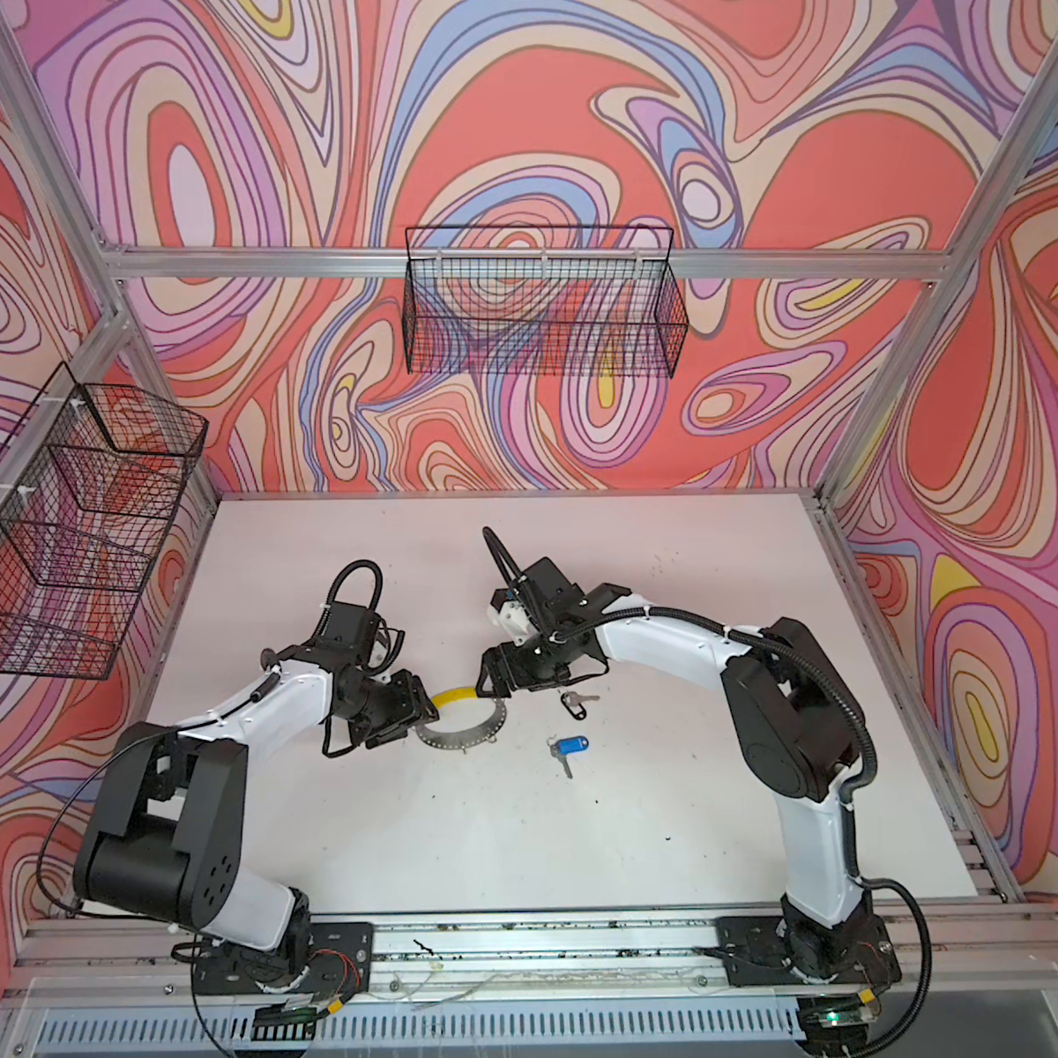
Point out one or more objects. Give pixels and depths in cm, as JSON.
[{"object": "key with blue tag", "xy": [577, 744], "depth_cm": 91.9}]
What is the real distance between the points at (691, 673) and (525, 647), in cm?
28.1
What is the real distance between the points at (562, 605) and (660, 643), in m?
0.170
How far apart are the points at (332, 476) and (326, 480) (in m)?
0.015
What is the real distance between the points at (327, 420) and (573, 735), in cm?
68.8
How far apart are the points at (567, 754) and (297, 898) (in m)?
0.399
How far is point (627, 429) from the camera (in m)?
1.187
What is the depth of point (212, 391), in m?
1.100
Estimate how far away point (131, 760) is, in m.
0.459
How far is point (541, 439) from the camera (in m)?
1.207
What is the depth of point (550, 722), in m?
0.942
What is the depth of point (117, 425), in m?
0.988
